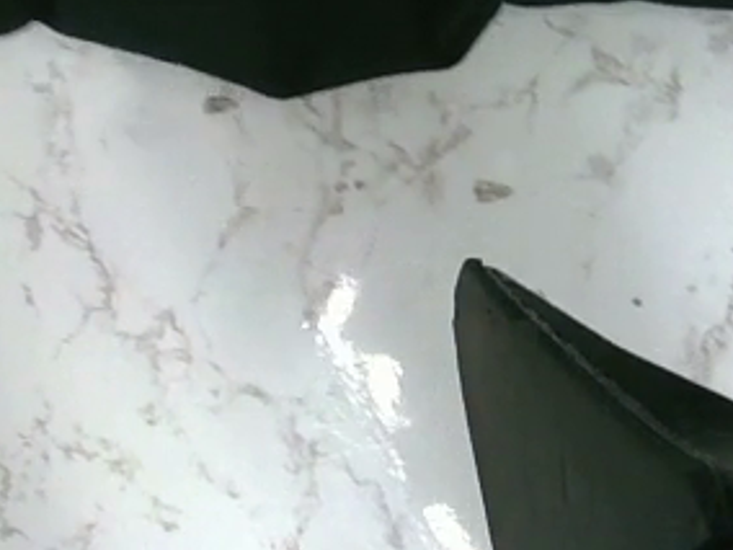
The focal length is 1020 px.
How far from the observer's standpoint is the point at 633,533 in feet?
0.305

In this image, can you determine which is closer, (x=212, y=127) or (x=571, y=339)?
(x=571, y=339)

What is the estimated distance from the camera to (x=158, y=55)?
30.1cm

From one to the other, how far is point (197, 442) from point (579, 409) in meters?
0.229

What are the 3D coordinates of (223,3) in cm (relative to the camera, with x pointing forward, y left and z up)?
(29.2, 4.2, 8.0)

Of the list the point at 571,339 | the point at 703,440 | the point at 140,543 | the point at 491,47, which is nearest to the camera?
the point at 703,440

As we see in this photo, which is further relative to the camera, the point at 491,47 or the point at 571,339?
the point at 491,47

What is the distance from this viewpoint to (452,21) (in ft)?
0.965

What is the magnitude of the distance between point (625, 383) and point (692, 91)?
0.211 metres

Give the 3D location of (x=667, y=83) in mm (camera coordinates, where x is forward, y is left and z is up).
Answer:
(296, -84, 54)

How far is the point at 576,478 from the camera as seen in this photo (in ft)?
0.347

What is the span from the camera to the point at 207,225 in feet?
1.018

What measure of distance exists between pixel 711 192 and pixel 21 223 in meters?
0.207

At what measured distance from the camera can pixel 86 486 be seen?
0.322 meters

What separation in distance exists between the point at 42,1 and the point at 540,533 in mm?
244

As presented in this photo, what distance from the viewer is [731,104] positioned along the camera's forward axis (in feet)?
0.969

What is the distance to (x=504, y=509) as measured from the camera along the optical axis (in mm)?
131

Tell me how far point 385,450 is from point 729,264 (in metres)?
0.111

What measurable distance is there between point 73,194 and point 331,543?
133 mm

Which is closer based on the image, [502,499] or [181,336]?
[502,499]

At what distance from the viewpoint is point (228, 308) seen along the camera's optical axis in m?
0.313

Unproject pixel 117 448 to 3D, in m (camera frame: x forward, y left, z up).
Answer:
(0.320, 0.079, -0.055)

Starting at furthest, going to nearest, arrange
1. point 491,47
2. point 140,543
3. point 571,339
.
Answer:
1. point 140,543
2. point 491,47
3. point 571,339
